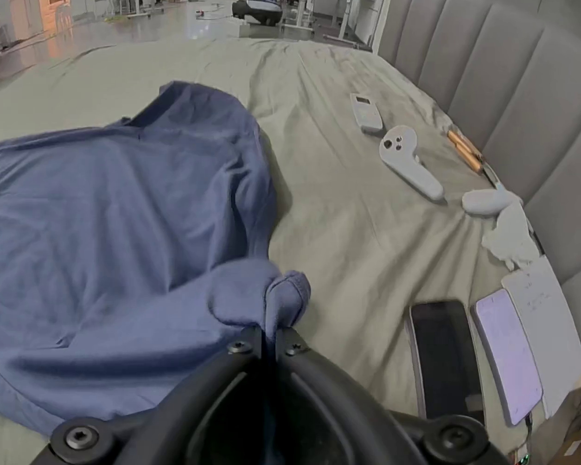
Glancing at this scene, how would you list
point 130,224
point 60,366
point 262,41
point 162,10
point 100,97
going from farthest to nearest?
point 162,10 > point 262,41 > point 100,97 > point 130,224 > point 60,366

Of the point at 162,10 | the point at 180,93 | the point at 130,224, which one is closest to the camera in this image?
the point at 130,224

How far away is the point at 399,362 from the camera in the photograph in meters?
0.213

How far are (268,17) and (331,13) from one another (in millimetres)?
1853

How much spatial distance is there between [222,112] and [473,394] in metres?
0.493

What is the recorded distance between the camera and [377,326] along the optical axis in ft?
0.756

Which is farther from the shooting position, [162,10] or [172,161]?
[162,10]

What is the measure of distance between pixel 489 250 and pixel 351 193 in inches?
8.83

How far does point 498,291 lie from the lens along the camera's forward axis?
0.271 metres

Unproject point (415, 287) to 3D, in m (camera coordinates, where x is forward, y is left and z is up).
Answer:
(0.260, -0.134, -0.059)

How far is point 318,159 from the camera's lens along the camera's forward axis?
363 mm

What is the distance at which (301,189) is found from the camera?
32.1 cm

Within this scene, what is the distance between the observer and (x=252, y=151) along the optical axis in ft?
1.056

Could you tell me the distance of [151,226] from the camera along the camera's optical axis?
9.98 inches

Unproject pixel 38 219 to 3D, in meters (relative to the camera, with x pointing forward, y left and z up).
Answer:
(0.223, 0.307, 0.012)

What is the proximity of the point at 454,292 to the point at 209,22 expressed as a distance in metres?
4.425

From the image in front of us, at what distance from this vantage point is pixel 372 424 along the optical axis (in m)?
0.052

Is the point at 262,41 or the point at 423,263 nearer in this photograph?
the point at 423,263

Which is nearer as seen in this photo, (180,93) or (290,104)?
(180,93)

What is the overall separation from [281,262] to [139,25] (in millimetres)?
4877

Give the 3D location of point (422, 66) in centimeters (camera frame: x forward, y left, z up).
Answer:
(59.9, -39.1, 46.7)

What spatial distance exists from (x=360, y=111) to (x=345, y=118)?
39 millimetres

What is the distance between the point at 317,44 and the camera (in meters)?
0.797
